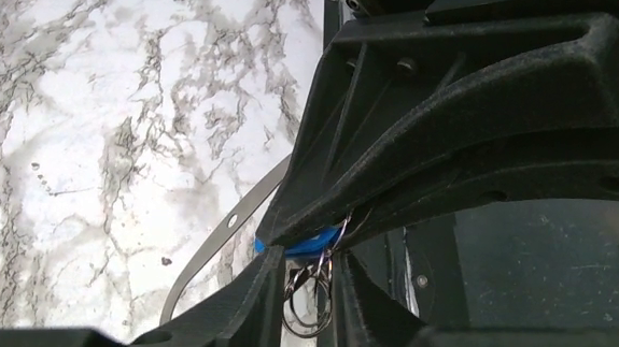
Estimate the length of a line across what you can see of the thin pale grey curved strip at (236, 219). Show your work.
Real size: about 19.0 cm
Edge pixels: (162, 312), (286, 157)
Size in the image = sqrt((286 - 162)^2 + (312 - 157)^2) = 198 px
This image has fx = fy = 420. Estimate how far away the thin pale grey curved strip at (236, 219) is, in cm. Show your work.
Depth = focal length * real size / size in the image = 420 * 19.0 / 198 = 40.3 cm
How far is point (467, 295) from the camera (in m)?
0.432
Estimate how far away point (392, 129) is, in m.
0.114
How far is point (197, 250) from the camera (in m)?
0.389
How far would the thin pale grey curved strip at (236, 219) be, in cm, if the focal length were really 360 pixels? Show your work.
Depth = focal length * real size / size in the image = 360 * 19.0 / 198 = 34.5 cm
